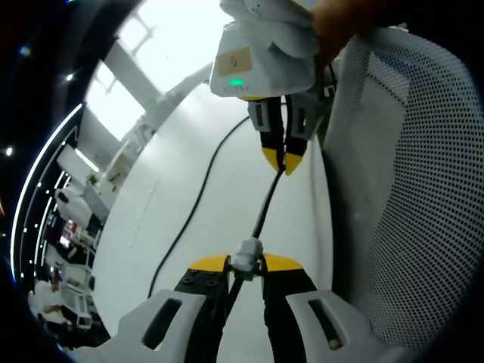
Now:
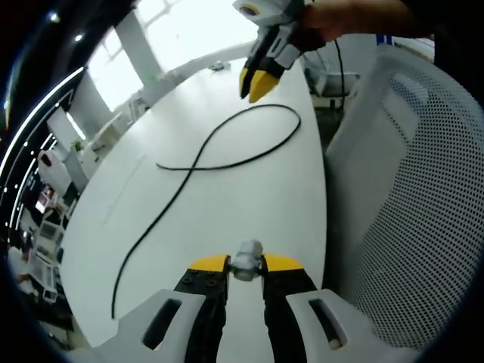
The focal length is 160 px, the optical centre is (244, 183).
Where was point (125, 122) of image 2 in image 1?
[134, 149]
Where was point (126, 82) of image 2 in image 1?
[127, 110]
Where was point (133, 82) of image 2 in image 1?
[134, 108]
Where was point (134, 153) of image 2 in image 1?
[149, 177]
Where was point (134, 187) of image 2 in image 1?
[154, 209]
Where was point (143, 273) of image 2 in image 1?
[171, 286]
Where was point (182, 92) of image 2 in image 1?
[184, 110]
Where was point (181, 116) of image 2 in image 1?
[187, 134]
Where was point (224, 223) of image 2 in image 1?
[239, 230]
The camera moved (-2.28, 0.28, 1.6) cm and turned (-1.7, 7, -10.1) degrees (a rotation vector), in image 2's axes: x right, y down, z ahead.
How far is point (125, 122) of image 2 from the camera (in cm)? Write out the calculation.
In image 1: (134, 149)
Lens distortion: too large to triangulate
Depth ~ 216.3 cm
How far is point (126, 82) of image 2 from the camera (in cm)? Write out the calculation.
In image 1: (127, 110)
Lens distortion: too large to triangulate
Depth ~ 193.1 cm
